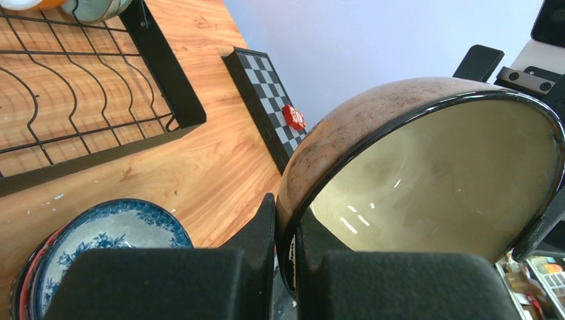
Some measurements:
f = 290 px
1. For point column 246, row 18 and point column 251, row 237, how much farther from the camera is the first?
0.692 meters
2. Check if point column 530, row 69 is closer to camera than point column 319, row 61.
Yes
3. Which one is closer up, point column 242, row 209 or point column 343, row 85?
Point column 242, row 209
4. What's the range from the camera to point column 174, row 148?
0.412 meters
